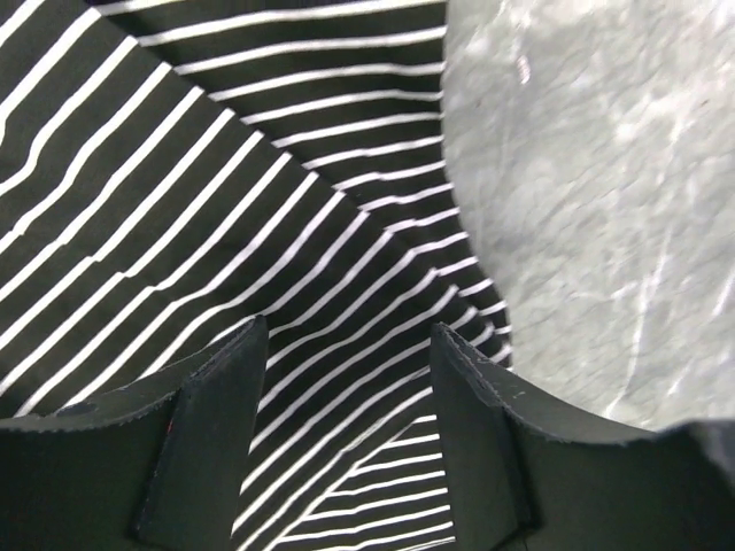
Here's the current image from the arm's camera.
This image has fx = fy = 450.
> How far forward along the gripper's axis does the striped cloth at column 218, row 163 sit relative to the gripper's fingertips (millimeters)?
29 mm
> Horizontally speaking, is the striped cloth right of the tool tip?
Nope
